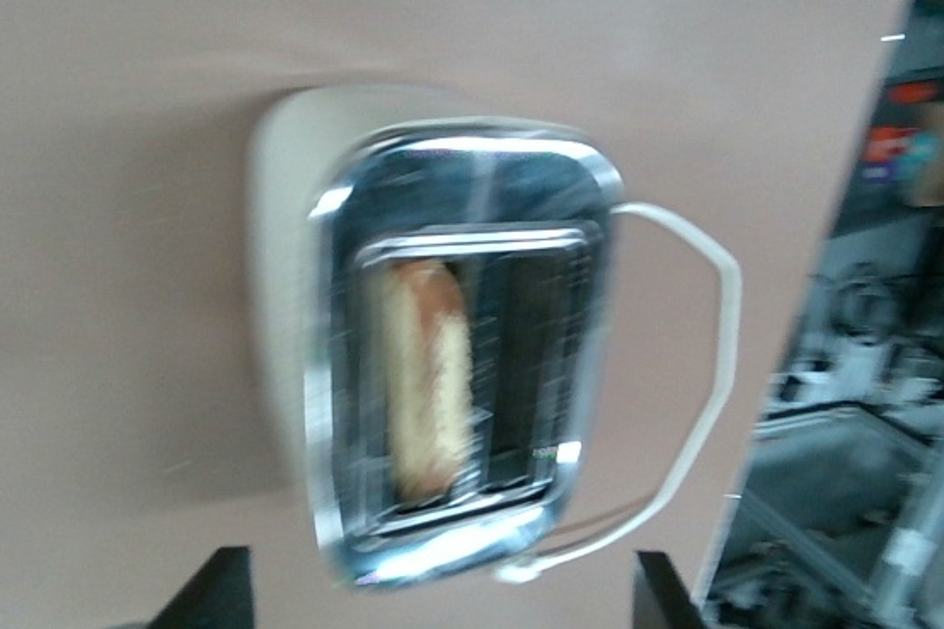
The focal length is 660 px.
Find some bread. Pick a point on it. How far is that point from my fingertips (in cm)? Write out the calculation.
Where the fingertips would meet: pixel (450, 566), depth ≈ 16.4 cm
Bread: pixel (423, 372), depth ≈ 30.1 cm
Ahead = object depth − fingertip depth = 30.1 − 16.4 = 13.7 cm
Right of the fingertips ≈ -2.1 cm
Down from the fingertips ≈ -3.9 cm
Distance = √(ahead² + right² + down²) = √(13.7² + (-2.1)² + (-3.9)²) = 14.4 cm
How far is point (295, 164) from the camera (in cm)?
30.1
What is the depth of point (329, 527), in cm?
32.8
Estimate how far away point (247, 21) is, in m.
0.38
